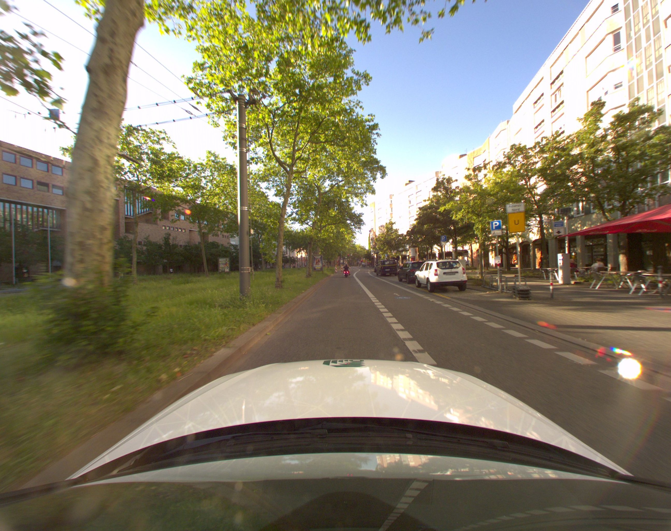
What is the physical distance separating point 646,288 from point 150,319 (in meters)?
16.6

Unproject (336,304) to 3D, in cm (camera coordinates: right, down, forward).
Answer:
(-14, 149, 947)

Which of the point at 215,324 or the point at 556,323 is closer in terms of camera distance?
the point at 215,324

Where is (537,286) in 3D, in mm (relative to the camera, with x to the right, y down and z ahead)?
(9865, 1096, 12546)

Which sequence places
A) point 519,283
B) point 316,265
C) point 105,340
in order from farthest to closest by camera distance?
point 316,265 > point 519,283 > point 105,340

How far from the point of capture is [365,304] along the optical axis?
9184 mm

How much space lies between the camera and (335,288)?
601 inches

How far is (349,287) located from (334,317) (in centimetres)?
895

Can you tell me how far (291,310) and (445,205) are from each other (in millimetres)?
11933

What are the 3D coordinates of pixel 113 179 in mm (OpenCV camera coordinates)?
(-3252, -1201, 3598)

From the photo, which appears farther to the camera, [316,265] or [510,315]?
[316,265]

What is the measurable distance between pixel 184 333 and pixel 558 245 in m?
31.4

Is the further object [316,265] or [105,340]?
[316,265]

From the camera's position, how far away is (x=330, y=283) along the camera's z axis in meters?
20.1

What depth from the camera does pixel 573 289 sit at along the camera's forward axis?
10920 mm

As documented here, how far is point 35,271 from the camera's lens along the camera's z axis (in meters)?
42.2

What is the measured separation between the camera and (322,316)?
7236 millimetres

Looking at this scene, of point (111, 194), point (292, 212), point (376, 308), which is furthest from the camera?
point (292, 212)

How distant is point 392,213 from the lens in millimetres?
71507

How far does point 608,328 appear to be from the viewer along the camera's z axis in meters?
5.27

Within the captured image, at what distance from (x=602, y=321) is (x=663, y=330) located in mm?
916

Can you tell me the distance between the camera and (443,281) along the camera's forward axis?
1152 cm

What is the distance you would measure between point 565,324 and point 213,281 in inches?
858
